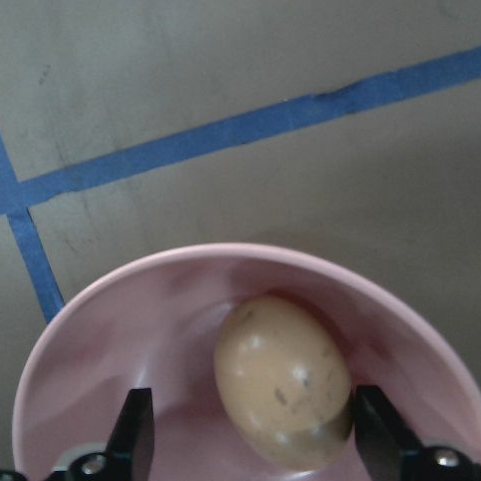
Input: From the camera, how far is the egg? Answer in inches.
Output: 5.4
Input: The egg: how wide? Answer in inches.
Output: 1.6
